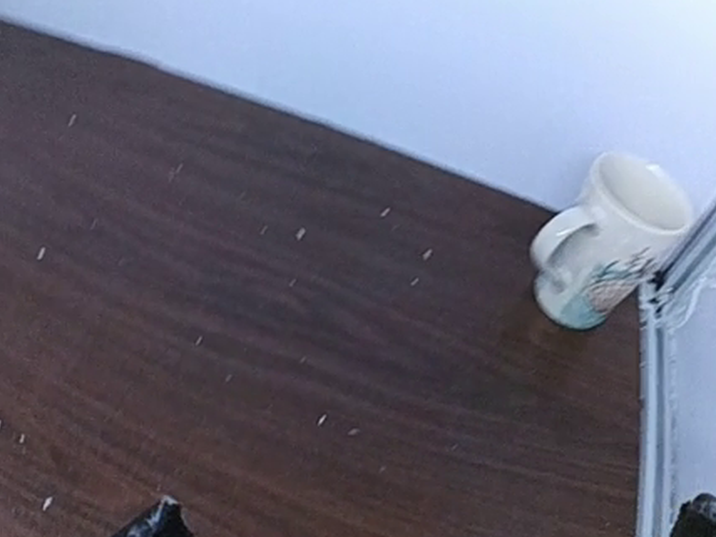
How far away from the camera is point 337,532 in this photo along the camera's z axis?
0.336 meters

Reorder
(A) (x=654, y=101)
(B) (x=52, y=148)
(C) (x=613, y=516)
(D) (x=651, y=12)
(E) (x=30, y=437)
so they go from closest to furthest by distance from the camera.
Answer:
(E) (x=30, y=437)
(C) (x=613, y=516)
(D) (x=651, y=12)
(A) (x=654, y=101)
(B) (x=52, y=148)

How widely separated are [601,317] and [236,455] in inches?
12.84

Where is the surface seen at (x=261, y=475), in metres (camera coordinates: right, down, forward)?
(-0.064, 0.134, 0.351)

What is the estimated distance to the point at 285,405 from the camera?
38.7 centimetres

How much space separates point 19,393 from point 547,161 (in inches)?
20.19

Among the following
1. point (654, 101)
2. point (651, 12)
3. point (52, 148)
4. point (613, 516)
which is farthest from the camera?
point (52, 148)

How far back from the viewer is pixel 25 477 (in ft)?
1.026

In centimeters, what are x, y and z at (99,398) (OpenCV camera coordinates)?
(-18.0, 9.1, 36.1)

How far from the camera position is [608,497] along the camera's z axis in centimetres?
37.6

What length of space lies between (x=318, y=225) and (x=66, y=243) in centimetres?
22.3

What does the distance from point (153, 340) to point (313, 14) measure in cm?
33.9

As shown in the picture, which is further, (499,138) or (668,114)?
(499,138)

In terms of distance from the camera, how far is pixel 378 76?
1.783ft

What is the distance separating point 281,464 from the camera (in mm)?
359

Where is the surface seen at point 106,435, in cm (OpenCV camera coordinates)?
(-17.0, 11.2, 34.5)

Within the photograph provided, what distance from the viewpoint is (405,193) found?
553 mm

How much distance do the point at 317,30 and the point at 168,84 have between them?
0.619 ft

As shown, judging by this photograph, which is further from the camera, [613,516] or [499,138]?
[499,138]

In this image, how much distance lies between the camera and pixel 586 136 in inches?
20.08

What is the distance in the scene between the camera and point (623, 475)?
1.279ft

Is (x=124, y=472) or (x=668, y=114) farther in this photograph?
(x=668, y=114)

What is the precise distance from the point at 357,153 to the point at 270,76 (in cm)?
12.9
